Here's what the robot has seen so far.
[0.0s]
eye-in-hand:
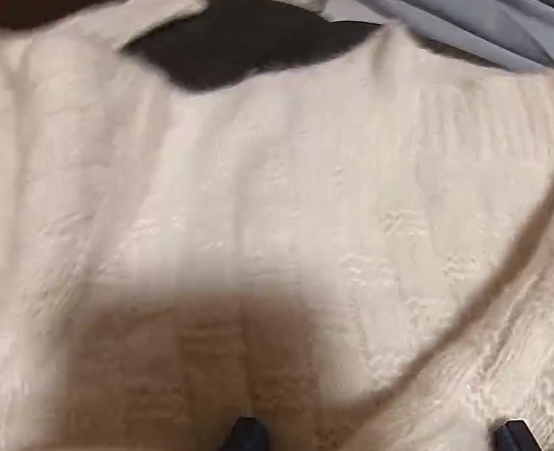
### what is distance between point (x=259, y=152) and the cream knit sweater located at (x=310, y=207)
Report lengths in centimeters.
4cm or so.

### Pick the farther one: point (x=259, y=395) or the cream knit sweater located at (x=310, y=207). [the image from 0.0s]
That's the cream knit sweater located at (x=310, y=207).

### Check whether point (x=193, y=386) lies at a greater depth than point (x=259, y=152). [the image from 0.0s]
Nope

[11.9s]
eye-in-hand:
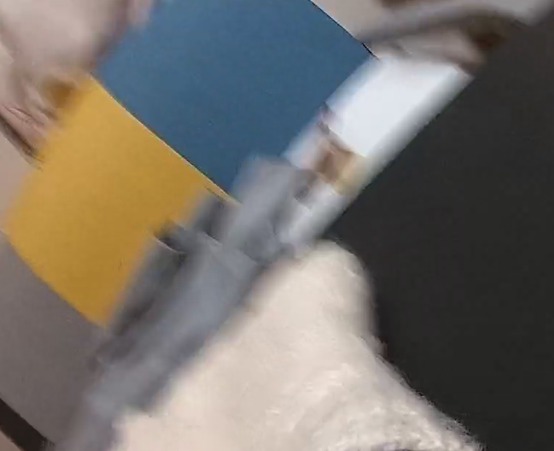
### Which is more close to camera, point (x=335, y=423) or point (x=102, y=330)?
Point (x=335, y=423), I think.

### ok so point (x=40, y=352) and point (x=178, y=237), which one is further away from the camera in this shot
Point (x=40, y=352), by depth.

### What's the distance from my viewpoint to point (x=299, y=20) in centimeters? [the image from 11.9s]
The camera is 80cm from point (x=299, y=20).

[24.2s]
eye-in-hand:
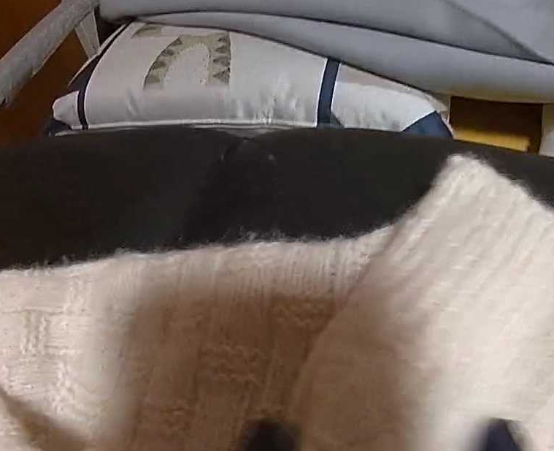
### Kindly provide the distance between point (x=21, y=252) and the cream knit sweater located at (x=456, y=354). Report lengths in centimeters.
Close to 24cm.

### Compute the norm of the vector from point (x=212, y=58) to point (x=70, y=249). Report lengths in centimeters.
My estimate is 33cm.

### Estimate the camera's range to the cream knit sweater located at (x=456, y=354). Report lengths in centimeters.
Around 11cm.

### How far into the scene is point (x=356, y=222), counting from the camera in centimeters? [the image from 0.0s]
I'd say 16cm.

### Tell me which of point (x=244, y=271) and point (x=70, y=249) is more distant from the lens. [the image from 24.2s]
Point (x=70, y=249) is deeper.

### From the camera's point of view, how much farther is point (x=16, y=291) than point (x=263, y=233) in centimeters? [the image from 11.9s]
Around 28cm deeper.

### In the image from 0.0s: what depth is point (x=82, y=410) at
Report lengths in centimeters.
Approximately 12cm.

